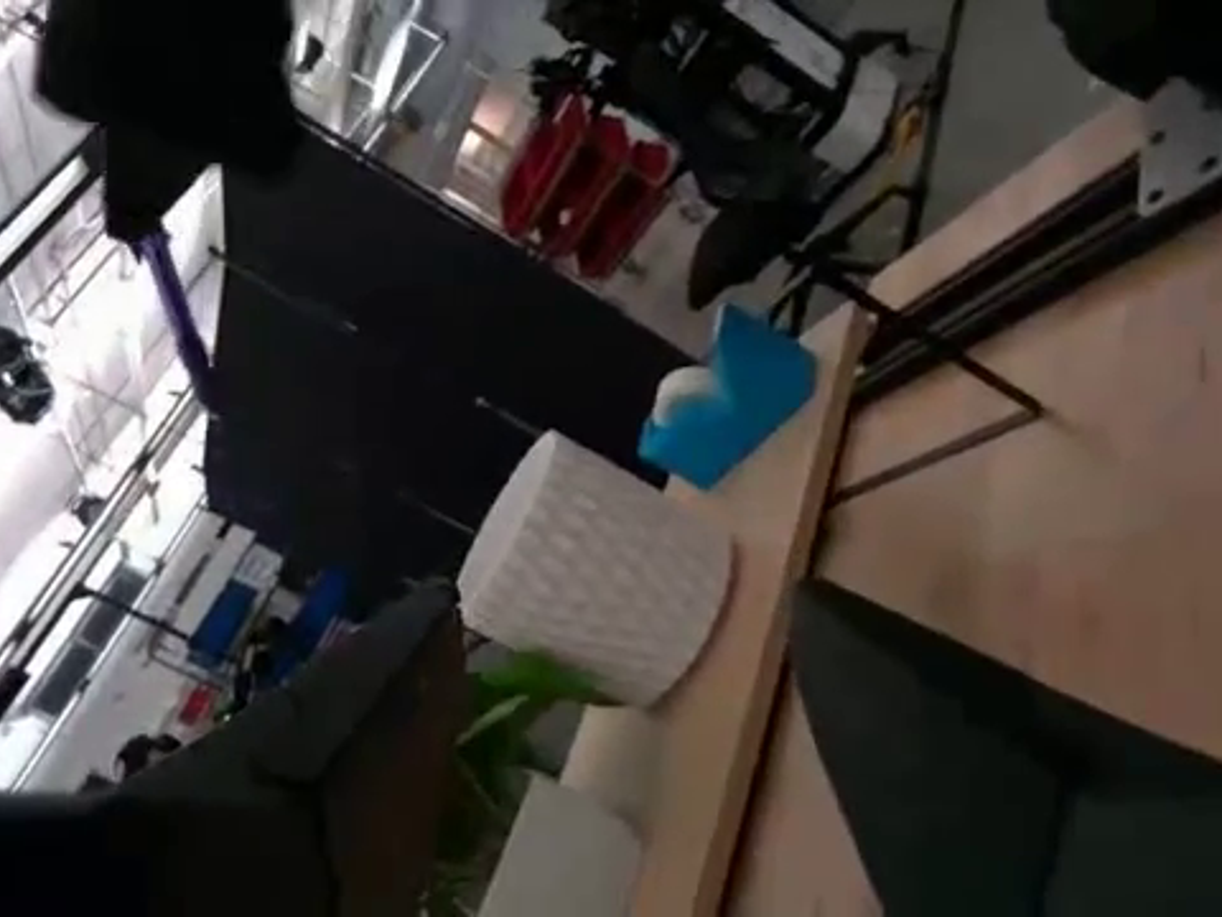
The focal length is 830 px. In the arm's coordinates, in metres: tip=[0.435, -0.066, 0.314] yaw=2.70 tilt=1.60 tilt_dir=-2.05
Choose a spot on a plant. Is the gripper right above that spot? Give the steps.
Plant: at (479, 818)
Where the gripper would land: right of the image
Gap right in the image ≈ -0.222 m
Gap up in the image ≈ 0.237 m
Image right, in the arm's axes = (cos(yaw), sin(yaw)) = (cos(2.70), sin(2.70)) = (-0.904, 0.427)
Image up, in the arm's axes = (-sin(yaw), cos(yaw)) = (-0.427, -0.904)
Move = gap right × image right + gap up × image up = -0.222 × (-0.904, 0.427) + 0.237 × (-0.427, -0.904) = (0.099, -0.309) m
Goal = tip + move = (0.435, -0.066) + (0.099, -0.309) = (0.534, -0.375) m
Length of the move = √(0.099² + (-0.309)²) = 0.324 m
Lined up (within 0.02 m)? 0.324 ≥ 0.02, so no
